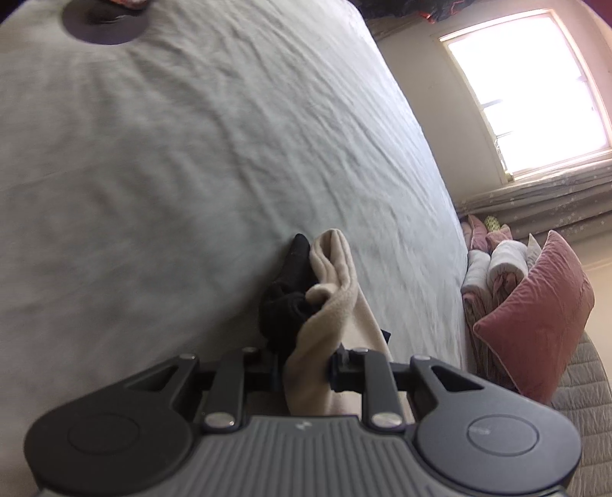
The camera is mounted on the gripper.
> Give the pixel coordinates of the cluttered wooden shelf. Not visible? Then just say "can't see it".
can't see it
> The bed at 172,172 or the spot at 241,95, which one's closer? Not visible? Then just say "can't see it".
bed at 172,172
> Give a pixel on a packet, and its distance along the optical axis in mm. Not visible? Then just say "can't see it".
can't see it
